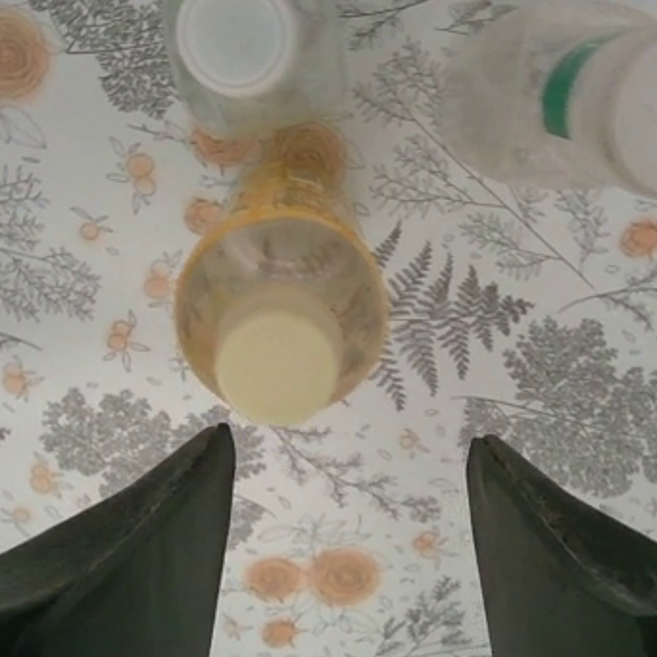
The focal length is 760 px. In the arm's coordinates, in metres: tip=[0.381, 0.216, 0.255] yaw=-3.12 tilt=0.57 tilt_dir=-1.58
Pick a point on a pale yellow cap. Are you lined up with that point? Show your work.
Pale yellow cap: pixel (279, 337)
Where the gripper would land: (347, 386)
Error right in the picture ≈ -0.016 m
Error up in the picture ≈ 0.012 m
Picture right, in the arm's axes = (cos(yaw), sin(yaw)) = (cos(-3.12), sin(-3.12)) = (-1.000, -0.022)
Picture up, in the arm's axes = (-sin(yaw), cos(yaw)) = (0.022, -1.000)
Move = error right × picture right + error up × picture up = -0.016 × (-1.000, -0.022) + 0.012 × (0.022, -1.000) = (0.016, -0.012) m
Goal = tip + move = (0.381, 0.216) + (0.016, -0.012) = (0.397, 0.204) m
Distance to move = √(0.016² + (-0.012)²) = 0.02000 m
Lined up (within 0.02 m)? 0.02000 ≥ 0.02, so no
